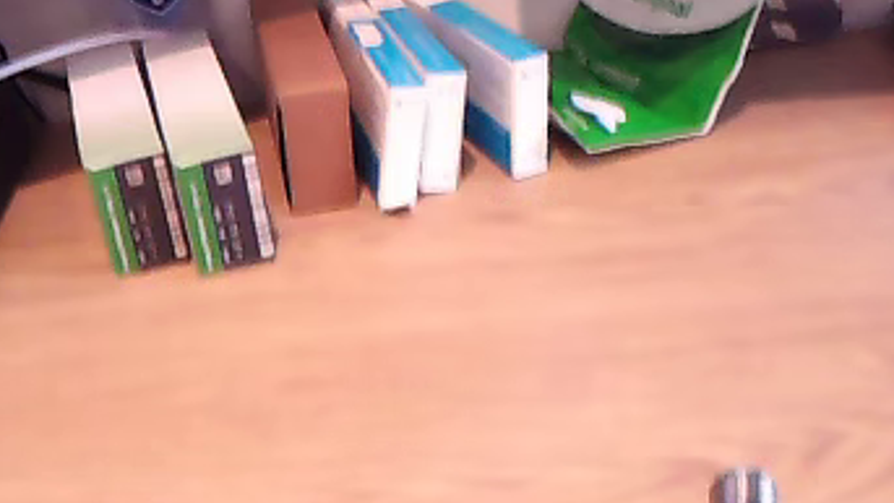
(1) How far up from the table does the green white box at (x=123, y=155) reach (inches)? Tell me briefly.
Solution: It stands 2.0 in high.
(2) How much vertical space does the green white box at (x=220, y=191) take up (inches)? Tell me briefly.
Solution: Its top is 2.0 in up.
